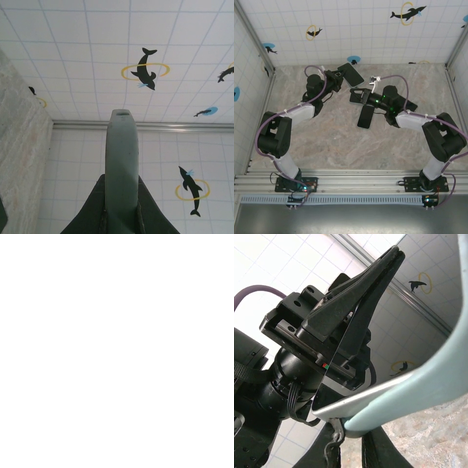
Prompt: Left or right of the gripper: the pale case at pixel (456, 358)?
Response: right

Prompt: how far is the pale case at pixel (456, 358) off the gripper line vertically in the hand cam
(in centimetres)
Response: 5.1 up

